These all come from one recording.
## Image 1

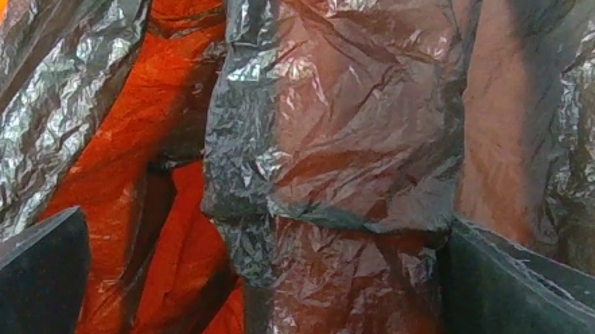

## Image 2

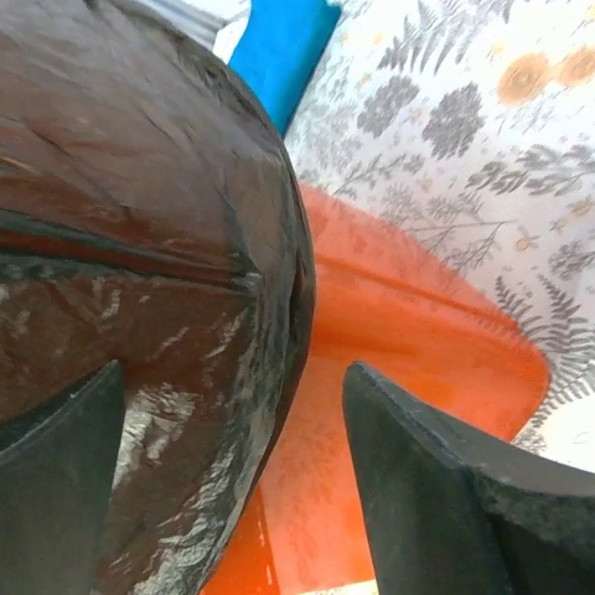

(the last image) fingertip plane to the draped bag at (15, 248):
1.4cm
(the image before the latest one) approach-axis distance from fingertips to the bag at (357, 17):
1.5cm
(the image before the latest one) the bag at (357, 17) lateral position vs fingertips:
right 2.1cm
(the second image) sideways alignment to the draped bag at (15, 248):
left 5.4cm
